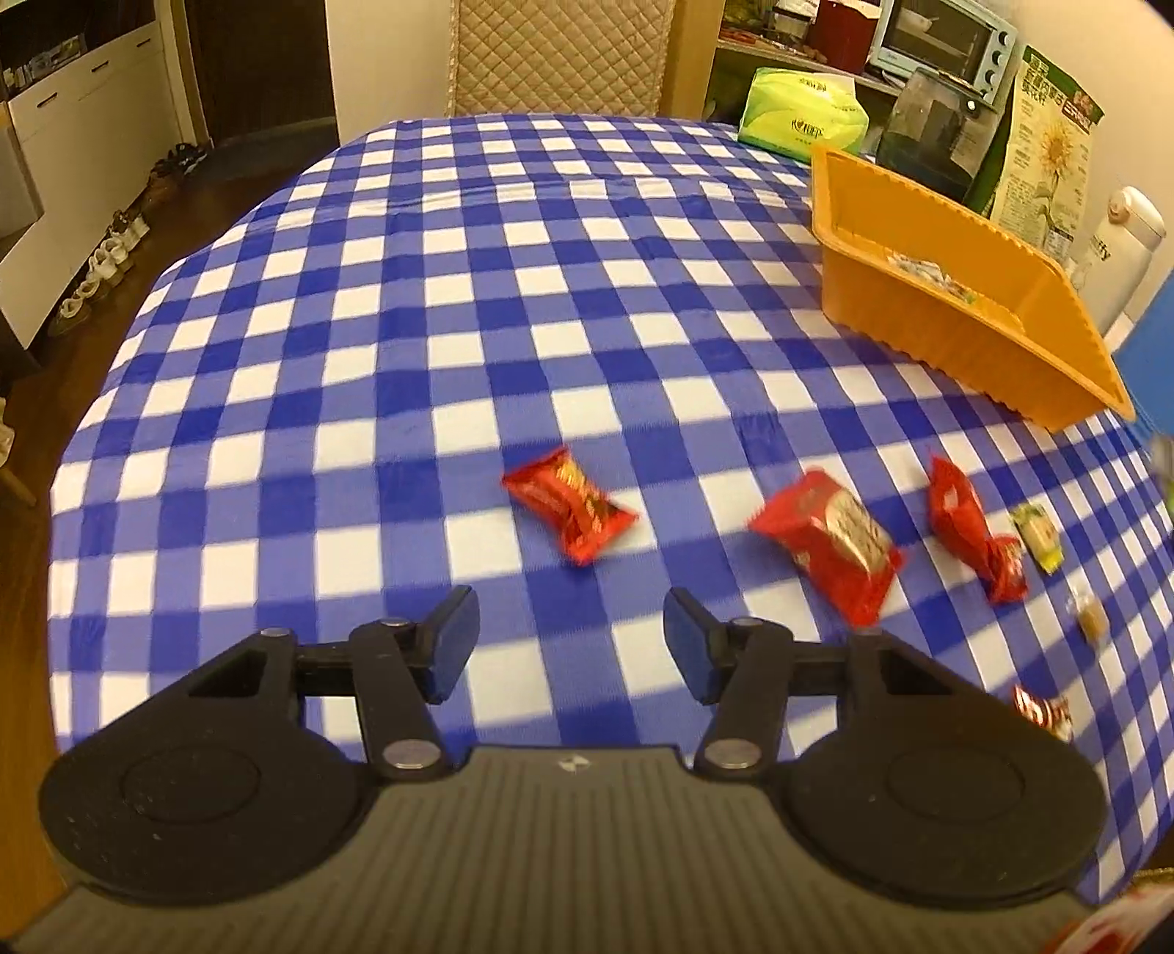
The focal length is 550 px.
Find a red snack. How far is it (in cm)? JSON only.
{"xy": [569, 505], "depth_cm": 20.8}
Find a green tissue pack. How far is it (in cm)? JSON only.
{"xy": [799, 110], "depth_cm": 44.4}
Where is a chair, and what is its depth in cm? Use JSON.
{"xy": [557, 54], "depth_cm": 83.0}
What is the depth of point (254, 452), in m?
0.223
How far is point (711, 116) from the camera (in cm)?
90.6
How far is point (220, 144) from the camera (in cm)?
214.6
